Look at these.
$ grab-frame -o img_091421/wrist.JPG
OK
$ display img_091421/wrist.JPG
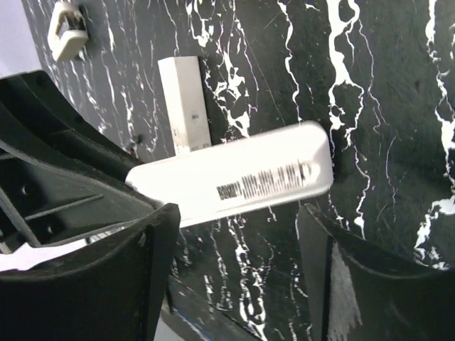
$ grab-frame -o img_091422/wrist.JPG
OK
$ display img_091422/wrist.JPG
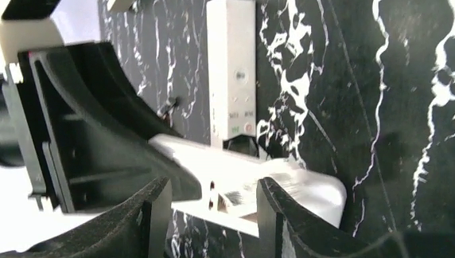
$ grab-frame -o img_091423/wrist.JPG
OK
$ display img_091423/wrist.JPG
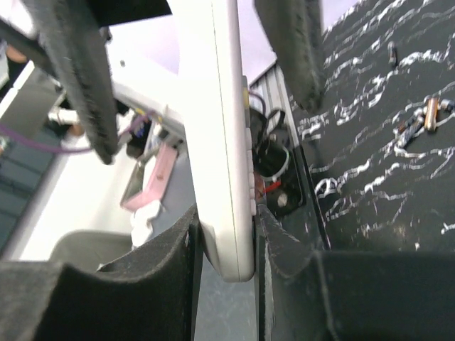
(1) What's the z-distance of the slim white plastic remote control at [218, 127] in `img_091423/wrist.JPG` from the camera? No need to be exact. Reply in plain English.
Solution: 101 mm.
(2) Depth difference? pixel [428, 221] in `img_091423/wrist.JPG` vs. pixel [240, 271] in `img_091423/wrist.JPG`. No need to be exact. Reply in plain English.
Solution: Around 192 mm, I think.
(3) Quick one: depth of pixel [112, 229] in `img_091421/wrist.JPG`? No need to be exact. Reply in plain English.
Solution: The camera is 201 mm from pixel [112, 229] in `img_091421/wrist.JPG`.
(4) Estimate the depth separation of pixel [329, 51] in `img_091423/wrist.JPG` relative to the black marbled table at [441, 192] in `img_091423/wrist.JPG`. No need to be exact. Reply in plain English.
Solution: Pixel [329, 51] in `img_091423/wrist.JPG` is 288 mm farther back.
